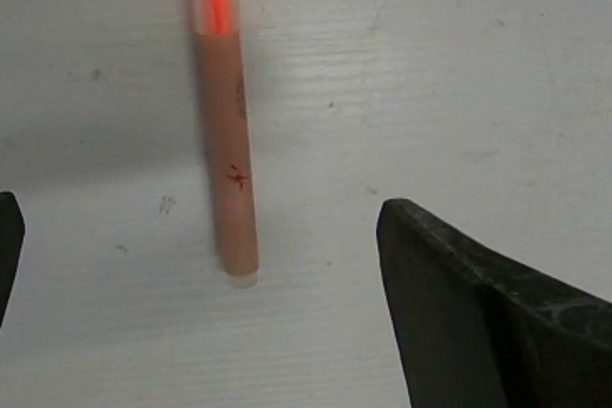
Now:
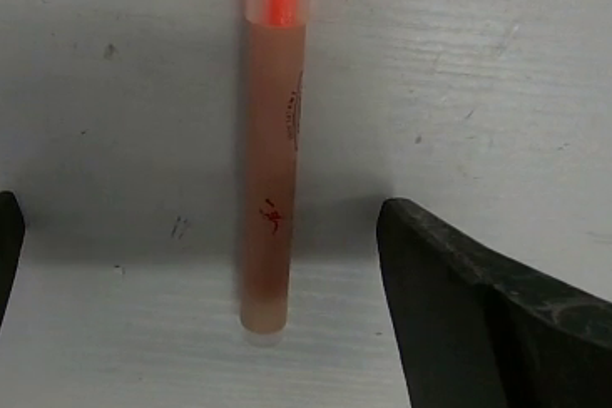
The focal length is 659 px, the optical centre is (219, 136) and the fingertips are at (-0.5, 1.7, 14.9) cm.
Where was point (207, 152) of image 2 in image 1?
[177, 140]
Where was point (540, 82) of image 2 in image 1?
[408, 48]
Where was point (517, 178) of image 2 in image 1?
[405, 121]
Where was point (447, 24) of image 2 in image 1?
[335, 17]
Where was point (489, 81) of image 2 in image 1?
[372, 53]
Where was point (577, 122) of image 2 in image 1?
[438, 73]
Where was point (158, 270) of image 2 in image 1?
[153, 243]
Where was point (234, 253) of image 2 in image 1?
[211, 218]
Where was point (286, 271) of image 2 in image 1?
[253, 222]
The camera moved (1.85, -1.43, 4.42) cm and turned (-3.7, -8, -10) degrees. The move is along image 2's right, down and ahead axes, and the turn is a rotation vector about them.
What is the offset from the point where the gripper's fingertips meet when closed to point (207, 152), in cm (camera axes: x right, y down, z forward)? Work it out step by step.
Same point in image 1: (177, 140)
Lens distortion: small
Corrected for the turn = (177, 140) rotated by (3.7, 8, 10) degrees = (272, 98)
Parallax in x = 272 - 207 = 65 px
Pixels from centre = 272 - 219 = 53 px
Depth = (focal length · move right - pixels from centre · move ahead) / parallax = (659 · 1.85 - 53 · 4.42) / 65 = (1219.15 - 234.26) / 65 = 984.89 / 65 = 15.2 cm
Right of the camera = (x - centre x) · depth / focal length = (207 - 219) · 15.2 / 659 = -0.3 cm
Down from the camera = (y - centre y) · depth / focal length = (152 - 136) · 15.2 / 659 = 0.4 cm
From the fingertips = (right, down, depth) - fingertips = (-0.3, 0.4, 15.2) - (-0.5, 1.7, 14.9) = (0.2, -1.3, 0.3) cm
Between the fingers? maybe
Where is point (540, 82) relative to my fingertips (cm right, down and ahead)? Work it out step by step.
Same point in image 1: (408, 48)
Lens distortion: small
Corrected for the turn = (408, 48) rotated by (3.7, 8, 10) degrees = (532, 43)
Parallax in y = 43 - 82 = -39 px
Pixels from centre = 43 - 136 = -93 px
Depth = (focal length · move down - pixels from centre · move ahead) / parallax = (659 · (-1.43) - (-93) · 4.42) / (-39) = (-942.37 - (-411.06)) / (-39) = -531.31 / (-39) = 13.6 cm
Right of the camera = (x - centre x) · depth / focal length = (540 - 219) · 13.6 / 659 = 6.6 cm
Down from the camera = (y - centre y) · depth / focal length = (82 - 136) · 13.6 / 659 = -1.1 cm
From the fingertips = (right, down, depth) - fingertips = (6.6, -1.1, 13.6) - (-0.5, 1.7, 14.9) = (7.1, -2.8, -1.3) cm
Between the fingers? no
